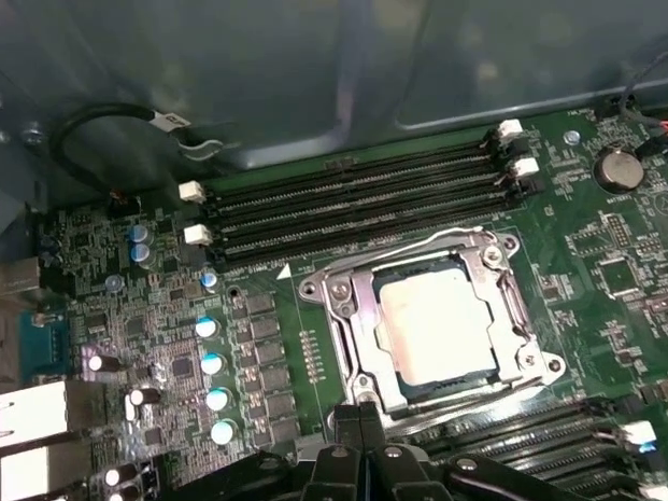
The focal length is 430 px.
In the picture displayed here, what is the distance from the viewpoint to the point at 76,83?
13.4 centimetres

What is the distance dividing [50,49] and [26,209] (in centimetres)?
5.7

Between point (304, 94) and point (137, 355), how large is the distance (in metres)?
0.126

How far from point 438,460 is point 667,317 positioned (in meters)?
0.123

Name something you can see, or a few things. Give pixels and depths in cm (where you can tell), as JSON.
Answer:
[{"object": "black cable", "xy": [102, 111]}, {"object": "thin wire lever", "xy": [420, 240]}, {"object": "cpu cover", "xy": [503, 304], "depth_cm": 18.2}]

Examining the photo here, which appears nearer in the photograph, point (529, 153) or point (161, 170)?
point (161, 170)

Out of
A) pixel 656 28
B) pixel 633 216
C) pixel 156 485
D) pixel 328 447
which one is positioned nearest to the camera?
pixel 328 447

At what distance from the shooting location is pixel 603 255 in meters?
0.197

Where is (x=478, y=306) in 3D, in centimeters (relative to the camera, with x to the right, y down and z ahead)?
(6.1, 2.4, 18.0)

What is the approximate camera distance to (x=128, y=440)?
0.541 feet

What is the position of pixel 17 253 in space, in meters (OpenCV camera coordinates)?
(-0.129, 0.001, 0.171)

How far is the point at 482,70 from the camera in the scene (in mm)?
177

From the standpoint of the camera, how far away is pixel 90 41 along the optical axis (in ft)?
0.401

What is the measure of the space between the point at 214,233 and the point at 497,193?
13.1 cm

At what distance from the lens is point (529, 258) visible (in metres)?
0.196

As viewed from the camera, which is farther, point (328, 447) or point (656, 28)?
point (656, 28)

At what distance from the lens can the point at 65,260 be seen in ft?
0.610

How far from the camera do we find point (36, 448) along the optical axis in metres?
0.139
